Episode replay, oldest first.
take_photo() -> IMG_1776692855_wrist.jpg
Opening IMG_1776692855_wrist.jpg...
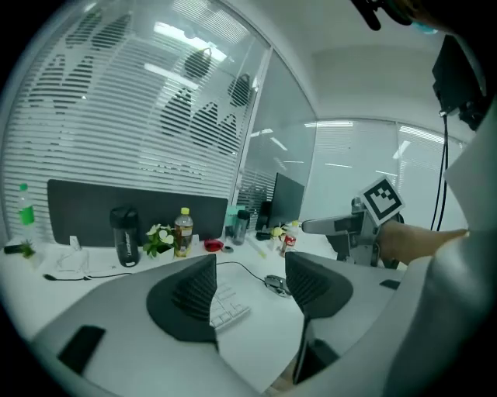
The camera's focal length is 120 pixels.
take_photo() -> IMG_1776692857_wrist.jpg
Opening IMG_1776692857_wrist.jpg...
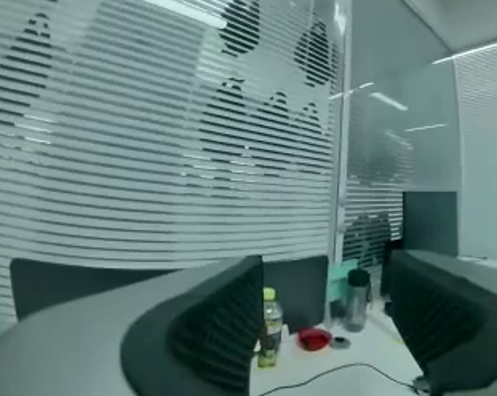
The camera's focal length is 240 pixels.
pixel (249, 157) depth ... 68.5 cm
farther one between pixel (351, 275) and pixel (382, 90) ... pixel (382, 90)
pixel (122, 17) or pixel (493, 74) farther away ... pixel (493, 74)
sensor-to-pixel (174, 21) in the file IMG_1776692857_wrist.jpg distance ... 55.5 cm
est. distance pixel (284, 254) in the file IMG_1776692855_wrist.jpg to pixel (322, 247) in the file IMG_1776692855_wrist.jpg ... 45.0 cm
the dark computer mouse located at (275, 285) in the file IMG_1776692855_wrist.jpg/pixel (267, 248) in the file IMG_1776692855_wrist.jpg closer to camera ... the dark computer mouse located at (275, 285) in the file IMG_1776692855_wrist.jpg
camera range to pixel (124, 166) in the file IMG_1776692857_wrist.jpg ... 56.0 cm
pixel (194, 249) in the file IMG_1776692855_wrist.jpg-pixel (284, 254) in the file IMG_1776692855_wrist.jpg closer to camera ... pixel (194, 249) in the file IMG_1776692855_wrist.jpg
